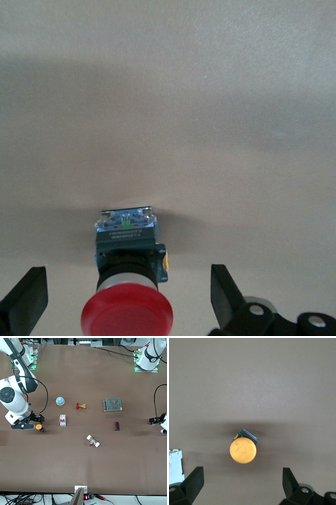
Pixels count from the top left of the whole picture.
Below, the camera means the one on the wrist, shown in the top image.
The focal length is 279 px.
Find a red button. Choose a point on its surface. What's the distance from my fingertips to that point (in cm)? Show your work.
Where the fingertips would meet: pixel (130, 272), depth ≈ 16.4 cm
Red button: pixel (127, 319), depth ≈ 10.9 cm
Ahead = object depth − fingertip depth = 10.9 − 16.4 = -5.5 cm
Right of the fingertips ≈ 0.2 cm
Down from the fingertips ≈ -0.2 cm
Straight-line distance = √(ahead² + right² + down²) = √((-5.5)² + 0.2² + (-0.2)²) = 5.5 cm
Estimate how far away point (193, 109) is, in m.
0.159
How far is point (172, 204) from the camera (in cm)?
18.0
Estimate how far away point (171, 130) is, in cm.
16.2
